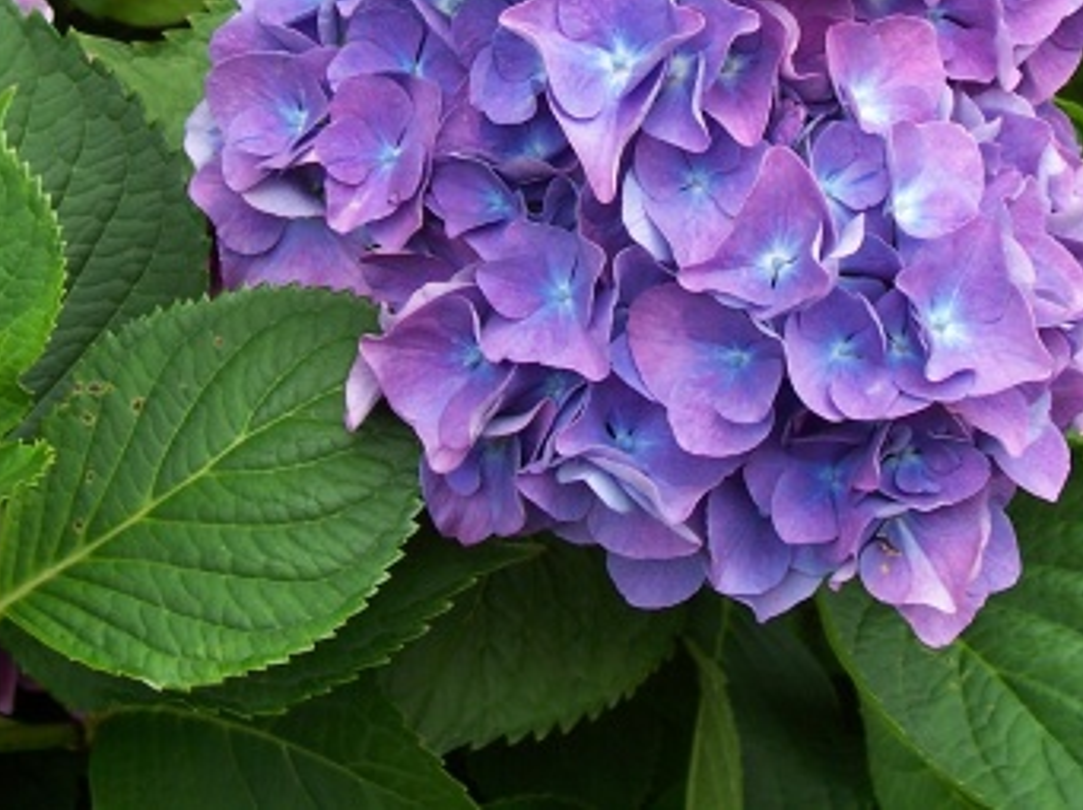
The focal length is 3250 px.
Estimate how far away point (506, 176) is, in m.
0.55
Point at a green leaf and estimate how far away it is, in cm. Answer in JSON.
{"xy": [55, 144], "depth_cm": 60.5}
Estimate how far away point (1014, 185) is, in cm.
55.2
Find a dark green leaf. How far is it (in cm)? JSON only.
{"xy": [208, 493], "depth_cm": 55.8}
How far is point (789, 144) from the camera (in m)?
0.54
